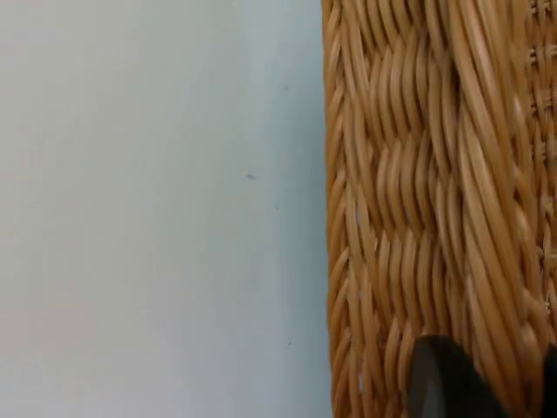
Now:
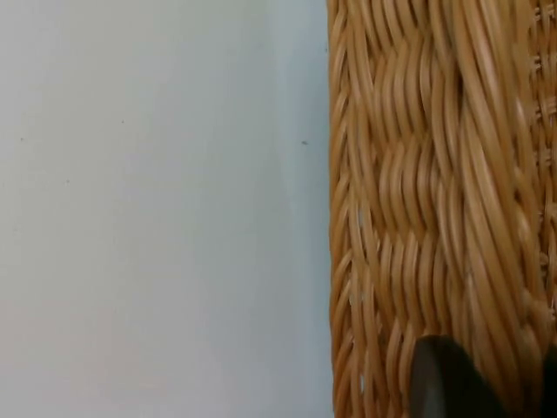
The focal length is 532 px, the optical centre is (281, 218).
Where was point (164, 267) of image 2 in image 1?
[66, 284]
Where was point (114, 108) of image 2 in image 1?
[40, 104]
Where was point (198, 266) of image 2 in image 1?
[108, 289]
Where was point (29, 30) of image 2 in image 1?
out of view
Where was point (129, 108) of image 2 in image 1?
[57, 106]
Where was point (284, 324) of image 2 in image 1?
[197, 365]
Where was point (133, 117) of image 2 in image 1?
[60, 117]
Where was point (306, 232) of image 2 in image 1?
[238, 269]
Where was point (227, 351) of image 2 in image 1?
[126, 388]
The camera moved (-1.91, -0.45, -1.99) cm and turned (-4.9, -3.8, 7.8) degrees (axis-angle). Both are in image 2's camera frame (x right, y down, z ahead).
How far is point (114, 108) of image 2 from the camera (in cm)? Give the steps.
In image 1: (40, 104)
Lens distortion: small
Without the rotation = (40, 104) rotated by (4.9, 3.8, -7.8) degrees = (61, 91)
Disparity in x = 61 − 114 = -53 px
Pixels from centre = 61 − 281 = -220 px
Depth = (focal length × move right − pixels from centre × move ahead) / disparity = (532 × (-1.91) − (-220) × (-1.99)) / (-53) = (-1016.12 − 437.8) / (-53) = -1453.92 / (-53) = 27.4 cm
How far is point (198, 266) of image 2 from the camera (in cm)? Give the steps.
In image 1: (108, 289)
Lens distortion: small
Without the rotation = (108, 289) rotated by (4.9, 3.8, -7.8) degrees = (155, 262)
Disparity in x = 155 − 198 = -43 px
Pixels from centre = 155 − 281 = -126 px
Depth = (focal length × move right − pixels from centre × move ahead) / disparity = (532 × (-1.91) − (-126) × (-1.99)) / (-43) = (-1016.12 − 250.74) / (-43) = -1266.86 / (-43) = 29.5 cm
